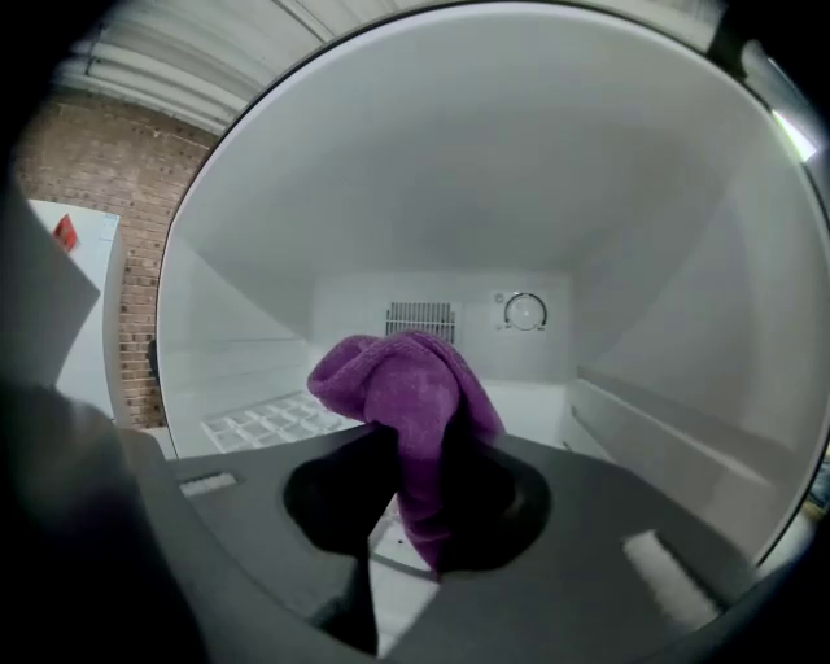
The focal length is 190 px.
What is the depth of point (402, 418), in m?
0.085
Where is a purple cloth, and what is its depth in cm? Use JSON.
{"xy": [407, 402], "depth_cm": 8.6}
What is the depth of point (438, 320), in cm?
21.6
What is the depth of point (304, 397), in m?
0.252
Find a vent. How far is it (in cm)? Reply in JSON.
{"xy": [419, 319], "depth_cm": 22.3}
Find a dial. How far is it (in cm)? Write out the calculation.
Location: (524, 310)
Edge pixels: (525, 293), (525, 330)
Span in pixels = 330 - 293 = 37 px
Actual span ≈ 3.7 cm
Depth = focal length * actual span / span in pixels = 190 * 3.7 / 37 = 19.0 cm
